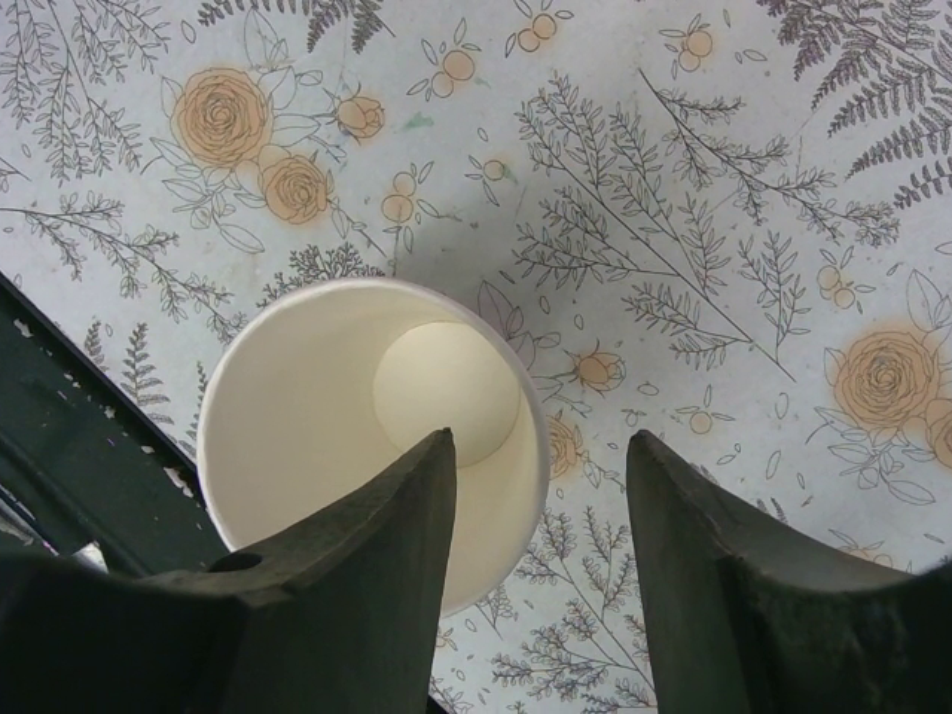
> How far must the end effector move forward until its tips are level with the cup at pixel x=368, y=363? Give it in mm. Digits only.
68
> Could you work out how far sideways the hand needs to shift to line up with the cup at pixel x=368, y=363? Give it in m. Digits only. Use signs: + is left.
0.063
